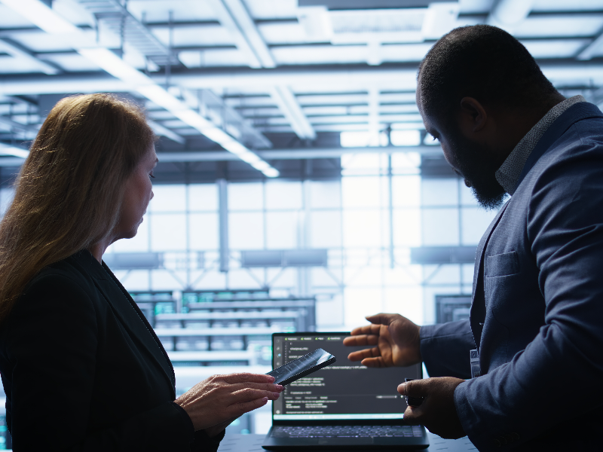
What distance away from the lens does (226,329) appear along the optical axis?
25.6 ft

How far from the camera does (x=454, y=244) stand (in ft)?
42.6

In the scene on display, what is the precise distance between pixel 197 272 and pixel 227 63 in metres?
8.70

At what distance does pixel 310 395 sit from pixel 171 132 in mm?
10548

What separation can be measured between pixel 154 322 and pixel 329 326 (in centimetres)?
605

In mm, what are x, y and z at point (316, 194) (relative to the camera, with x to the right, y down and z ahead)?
(403, -858, 13359)

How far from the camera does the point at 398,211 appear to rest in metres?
13.1

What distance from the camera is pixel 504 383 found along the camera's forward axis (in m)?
0.88

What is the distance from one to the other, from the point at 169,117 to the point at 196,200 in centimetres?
399

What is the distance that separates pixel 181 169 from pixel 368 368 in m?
12.6

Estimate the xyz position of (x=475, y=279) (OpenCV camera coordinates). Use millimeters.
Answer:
(390, 121, 1094)

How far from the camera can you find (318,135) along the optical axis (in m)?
12.7

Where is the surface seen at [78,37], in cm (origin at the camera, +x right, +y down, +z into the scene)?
(-150, -128, 329)

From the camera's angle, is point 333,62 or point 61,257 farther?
point 333,62

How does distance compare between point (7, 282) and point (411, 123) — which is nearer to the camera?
point (7, 282)

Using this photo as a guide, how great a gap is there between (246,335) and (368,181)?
677 centimetres

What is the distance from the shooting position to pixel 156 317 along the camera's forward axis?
848cm

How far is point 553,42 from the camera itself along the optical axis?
6.27m

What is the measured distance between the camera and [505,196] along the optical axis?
4.15 feet

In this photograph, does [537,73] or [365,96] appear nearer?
[537,73]

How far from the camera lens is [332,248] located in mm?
13422

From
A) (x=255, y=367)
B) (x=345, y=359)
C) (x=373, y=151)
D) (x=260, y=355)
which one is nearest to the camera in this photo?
(x=345, y=359)

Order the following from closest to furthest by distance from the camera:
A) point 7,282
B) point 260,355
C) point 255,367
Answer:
point 7,282 → point 255,367 → point 260,355
